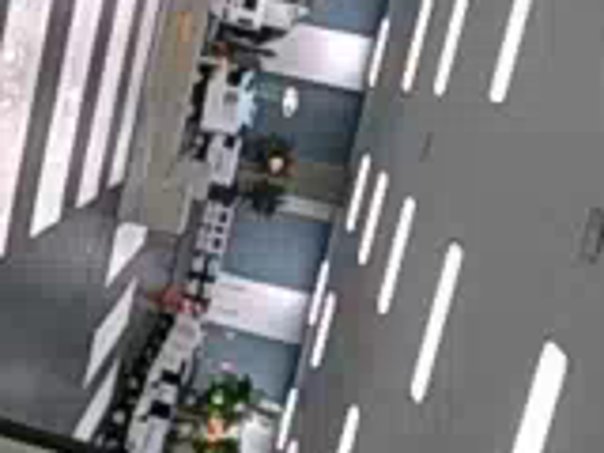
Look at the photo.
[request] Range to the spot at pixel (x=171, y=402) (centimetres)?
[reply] 1011.5 centimetres.
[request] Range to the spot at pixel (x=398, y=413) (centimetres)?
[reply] 747.8 centimetres.
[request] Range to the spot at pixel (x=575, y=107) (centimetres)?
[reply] 498.2 centimetres.
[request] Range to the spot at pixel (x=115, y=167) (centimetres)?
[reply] 596.6 centimetres.
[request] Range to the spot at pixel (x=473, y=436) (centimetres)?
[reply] 538.6 centimetres.
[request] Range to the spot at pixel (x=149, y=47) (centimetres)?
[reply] 612.5 centimetres.
